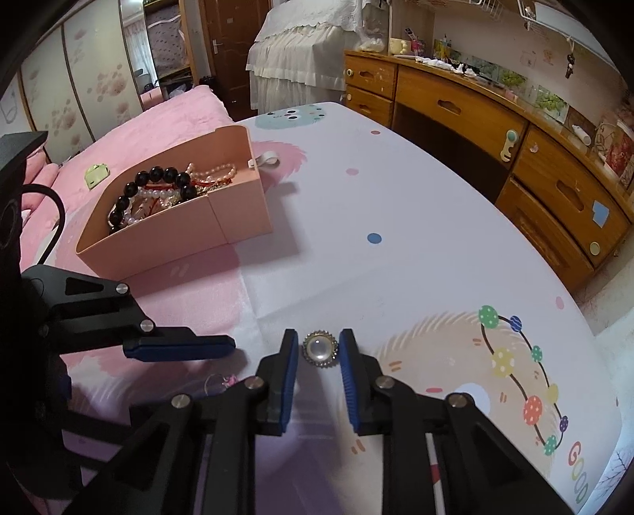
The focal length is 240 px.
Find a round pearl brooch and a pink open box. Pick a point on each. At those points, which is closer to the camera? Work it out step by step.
Round pearl brooch: at (320, 350), depth: about 12.6 cm
Pink open box: at (179, 233), depth: about 15.1 cm
Depths: 12.6 < 15.1
Closer to the camera: round pearl brooch
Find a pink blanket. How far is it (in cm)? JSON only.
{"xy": [159, 119], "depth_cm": 89.5}
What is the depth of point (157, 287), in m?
0.156
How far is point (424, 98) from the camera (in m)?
0.561
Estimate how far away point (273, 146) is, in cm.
26.4
